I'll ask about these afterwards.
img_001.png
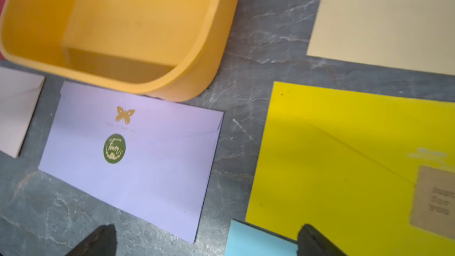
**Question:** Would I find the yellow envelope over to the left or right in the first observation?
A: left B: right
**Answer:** B

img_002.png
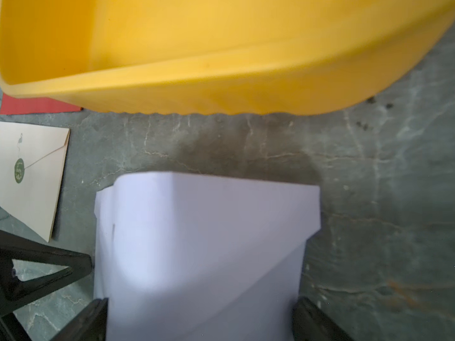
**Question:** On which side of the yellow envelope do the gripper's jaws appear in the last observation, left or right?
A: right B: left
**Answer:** A

